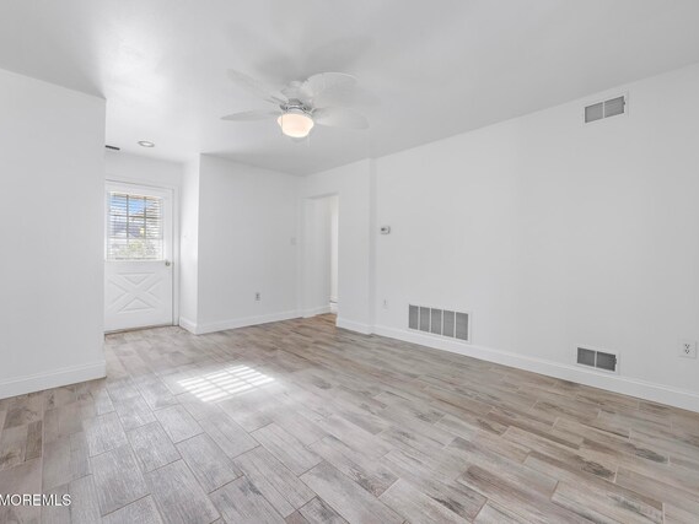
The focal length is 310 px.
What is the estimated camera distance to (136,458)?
166 cm

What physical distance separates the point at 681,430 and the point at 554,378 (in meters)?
0.85

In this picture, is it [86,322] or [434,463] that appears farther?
[86,322]

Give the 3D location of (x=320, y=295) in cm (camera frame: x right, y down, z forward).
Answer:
(-56, 61, 576)

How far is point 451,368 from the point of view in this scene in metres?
3.10

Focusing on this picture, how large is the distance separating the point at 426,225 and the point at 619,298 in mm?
1928

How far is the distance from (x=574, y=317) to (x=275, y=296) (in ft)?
13.0

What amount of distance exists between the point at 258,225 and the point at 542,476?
4.41m

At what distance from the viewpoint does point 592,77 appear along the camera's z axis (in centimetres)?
243

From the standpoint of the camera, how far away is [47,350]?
2473 millimetres

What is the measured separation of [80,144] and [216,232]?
1.94 metres

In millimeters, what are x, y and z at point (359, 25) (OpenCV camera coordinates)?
(53, -1400, 1837)

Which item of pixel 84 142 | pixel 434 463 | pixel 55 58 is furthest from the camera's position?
pixel 84 142

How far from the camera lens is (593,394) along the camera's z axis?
2557mm

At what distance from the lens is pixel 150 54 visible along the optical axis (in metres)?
2.09

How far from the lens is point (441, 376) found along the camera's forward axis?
114 inches

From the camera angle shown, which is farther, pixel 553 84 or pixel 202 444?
pixel 553 84

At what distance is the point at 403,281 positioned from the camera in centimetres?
412

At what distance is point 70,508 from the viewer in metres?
1.32

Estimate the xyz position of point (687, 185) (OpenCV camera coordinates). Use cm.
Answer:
(244, -55, 233)

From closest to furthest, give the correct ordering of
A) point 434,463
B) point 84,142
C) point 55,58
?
1. point 434,463
2. point 55,58
3. point 84,142

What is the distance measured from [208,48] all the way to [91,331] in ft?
8.27

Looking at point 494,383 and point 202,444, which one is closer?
point 202,444
